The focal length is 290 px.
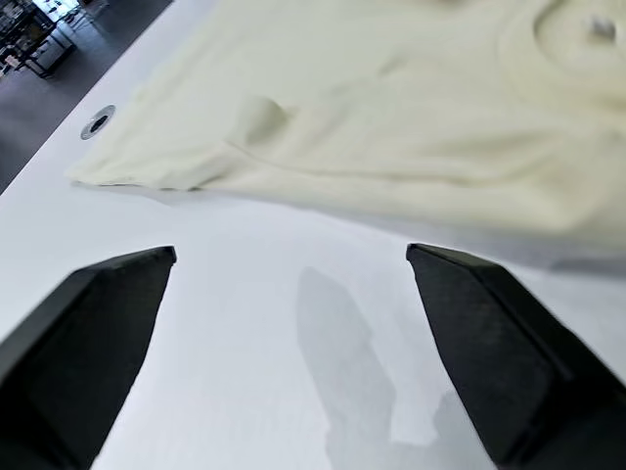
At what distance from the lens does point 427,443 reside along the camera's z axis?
0.346ft

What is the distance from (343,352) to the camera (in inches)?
5.23

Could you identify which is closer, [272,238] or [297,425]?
[297,425]

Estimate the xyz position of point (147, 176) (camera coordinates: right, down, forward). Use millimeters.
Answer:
(-147, -63, 264)

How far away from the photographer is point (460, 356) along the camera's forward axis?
7.1 centimetres

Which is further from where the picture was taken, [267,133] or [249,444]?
[267,133]

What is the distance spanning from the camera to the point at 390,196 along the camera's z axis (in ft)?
0.504

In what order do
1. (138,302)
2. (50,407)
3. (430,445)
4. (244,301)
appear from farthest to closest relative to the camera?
(244,301) → (430,445) → (138,302) → (50,407)

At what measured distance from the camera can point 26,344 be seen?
48mm

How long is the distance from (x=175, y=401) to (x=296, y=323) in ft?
0.257

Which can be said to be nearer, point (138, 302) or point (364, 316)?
point (138, 302)

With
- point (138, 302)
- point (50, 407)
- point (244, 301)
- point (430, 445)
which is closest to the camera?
point (50, 407)

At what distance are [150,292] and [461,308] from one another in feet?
0.269

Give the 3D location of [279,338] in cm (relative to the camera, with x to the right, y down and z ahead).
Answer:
(-1.7, 4.6, 15.0)

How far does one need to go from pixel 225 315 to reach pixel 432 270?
0.411ft

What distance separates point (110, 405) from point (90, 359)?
0.043 feet

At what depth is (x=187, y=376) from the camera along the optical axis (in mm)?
162

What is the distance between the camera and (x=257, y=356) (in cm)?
15.0

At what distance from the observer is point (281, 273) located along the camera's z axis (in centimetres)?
16.7

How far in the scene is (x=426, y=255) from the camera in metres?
0.086

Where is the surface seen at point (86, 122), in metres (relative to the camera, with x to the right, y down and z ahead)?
(-0.300, -0.165, 0.392)

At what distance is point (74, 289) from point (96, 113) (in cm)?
44.9

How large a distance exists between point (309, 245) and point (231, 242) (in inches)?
2.26
